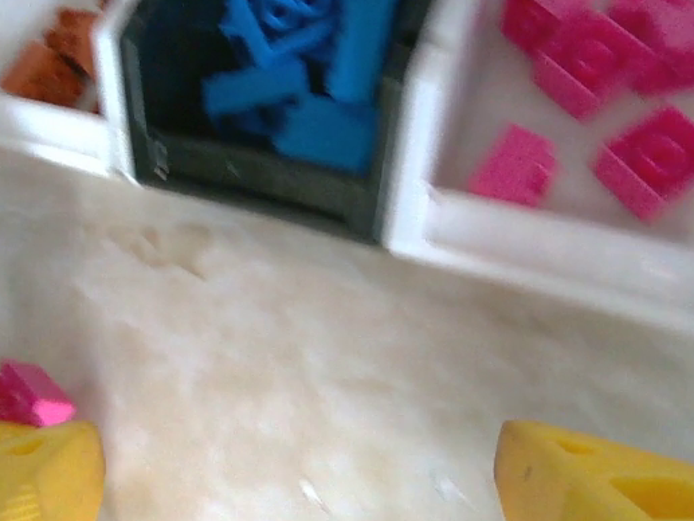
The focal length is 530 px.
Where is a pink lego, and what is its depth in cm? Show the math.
Location: (650, 165)
Edges: (631, 129), (684, 189)
Apparent span = √((684 − 631)² + (189 − 129)²) = 80 px
True span ≈ 2.9 cm
Depth = focal length × true span / apparent span = 530 × 2.9 / 80 = 19.2 cm
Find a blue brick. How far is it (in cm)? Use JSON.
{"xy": [330, 134], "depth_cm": 22.2}
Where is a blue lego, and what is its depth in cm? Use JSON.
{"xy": [372, 0], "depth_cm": 21.5}
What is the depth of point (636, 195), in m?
0.201
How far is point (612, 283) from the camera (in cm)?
17.3
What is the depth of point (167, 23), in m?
0.221
